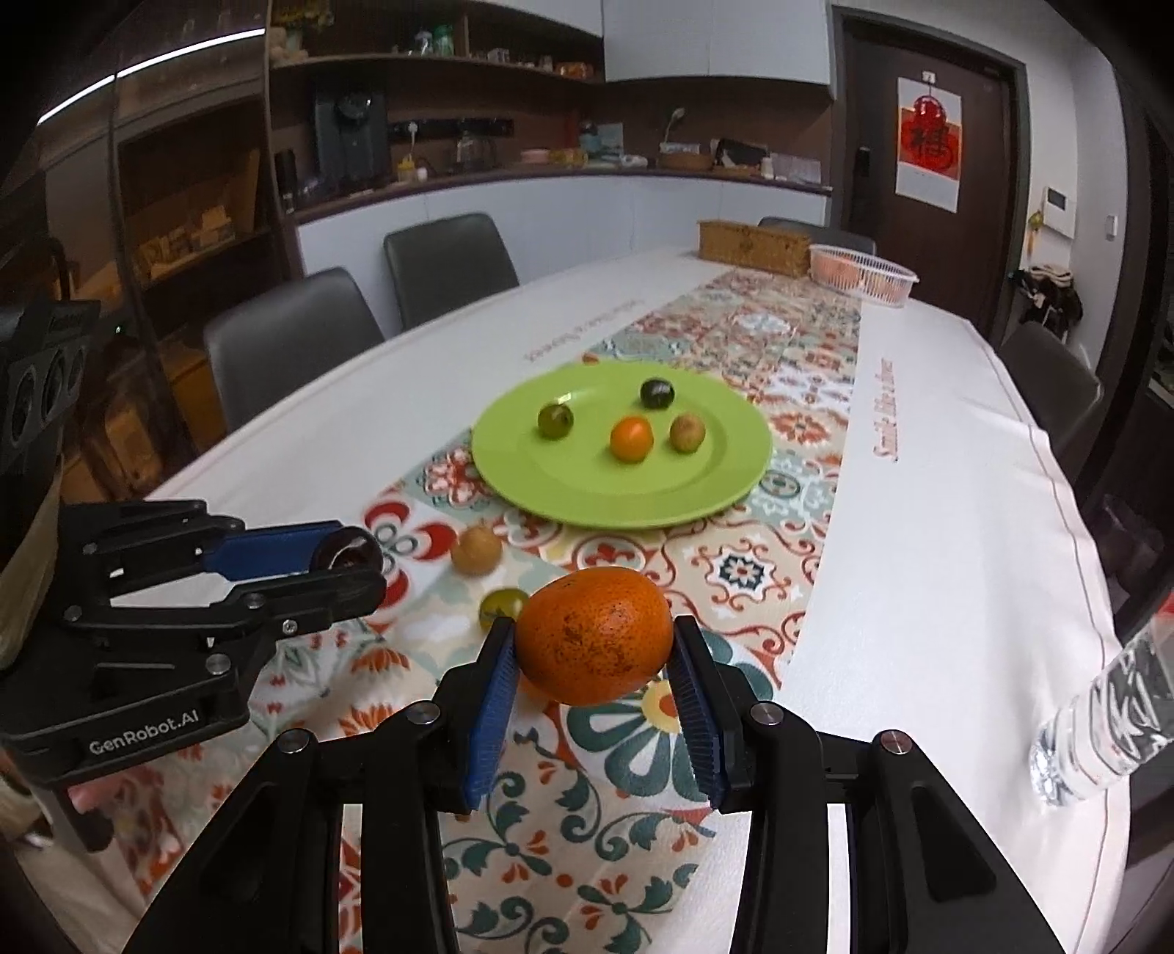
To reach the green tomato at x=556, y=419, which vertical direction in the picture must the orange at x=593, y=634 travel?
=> up
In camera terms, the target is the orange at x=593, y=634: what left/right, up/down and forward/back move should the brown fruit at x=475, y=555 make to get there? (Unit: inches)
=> 2.5 right, 0.1 down, 5.3 back
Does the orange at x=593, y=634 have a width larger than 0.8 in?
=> Yep.
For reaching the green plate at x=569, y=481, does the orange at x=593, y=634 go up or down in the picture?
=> up
